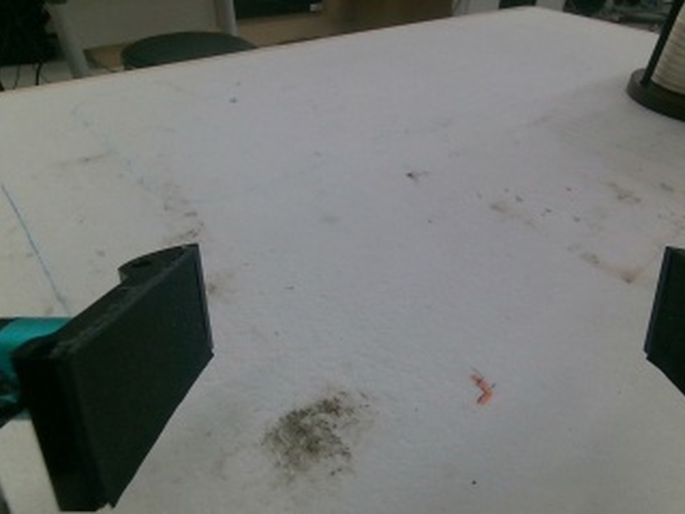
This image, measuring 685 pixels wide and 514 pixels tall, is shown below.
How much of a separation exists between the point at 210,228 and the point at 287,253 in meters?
0.041

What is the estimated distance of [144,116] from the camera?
12.36 inches

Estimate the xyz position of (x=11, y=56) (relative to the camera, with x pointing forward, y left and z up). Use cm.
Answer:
(168.2, 111.8, 68.1)

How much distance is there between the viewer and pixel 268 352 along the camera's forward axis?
6.37 inches

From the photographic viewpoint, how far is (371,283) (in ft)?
0.616

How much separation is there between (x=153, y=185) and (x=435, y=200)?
145 millimetres

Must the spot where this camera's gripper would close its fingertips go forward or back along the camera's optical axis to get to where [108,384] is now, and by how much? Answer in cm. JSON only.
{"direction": "back", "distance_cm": 5.0}

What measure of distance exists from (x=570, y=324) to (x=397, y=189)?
11.3 centimetres

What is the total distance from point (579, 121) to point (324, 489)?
0.307m

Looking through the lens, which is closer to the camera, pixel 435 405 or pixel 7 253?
pixel 435 405

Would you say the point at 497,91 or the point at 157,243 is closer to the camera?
the point at 157,243

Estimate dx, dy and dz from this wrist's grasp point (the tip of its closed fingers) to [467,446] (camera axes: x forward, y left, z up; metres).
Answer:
(0.021, -0.017, -0.048)

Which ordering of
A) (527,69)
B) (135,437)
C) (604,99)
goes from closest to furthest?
(135,437), (604,99), (527,69)

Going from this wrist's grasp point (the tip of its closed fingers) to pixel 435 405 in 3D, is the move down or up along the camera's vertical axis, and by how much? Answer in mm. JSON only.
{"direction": "down", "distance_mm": 39}

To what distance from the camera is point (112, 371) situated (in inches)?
2.47

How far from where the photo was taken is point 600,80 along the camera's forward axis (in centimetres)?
39.5

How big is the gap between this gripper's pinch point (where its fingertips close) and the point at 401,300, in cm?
6.9

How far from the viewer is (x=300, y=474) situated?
12.9 cm

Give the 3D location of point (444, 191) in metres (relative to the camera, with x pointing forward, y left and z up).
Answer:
(0.244, -0.054, 0.035)

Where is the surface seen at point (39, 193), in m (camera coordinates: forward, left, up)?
(0.241, 0.148, 0.031)

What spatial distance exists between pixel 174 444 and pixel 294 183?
14.7 cm

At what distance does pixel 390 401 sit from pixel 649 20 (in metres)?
4.081

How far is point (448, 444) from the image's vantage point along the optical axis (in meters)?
0.134

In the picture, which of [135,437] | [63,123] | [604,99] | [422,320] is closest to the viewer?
[135,437]

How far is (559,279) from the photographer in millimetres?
189

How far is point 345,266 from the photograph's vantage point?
19.7 centimetres

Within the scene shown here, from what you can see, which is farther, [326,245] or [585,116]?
[585,116]
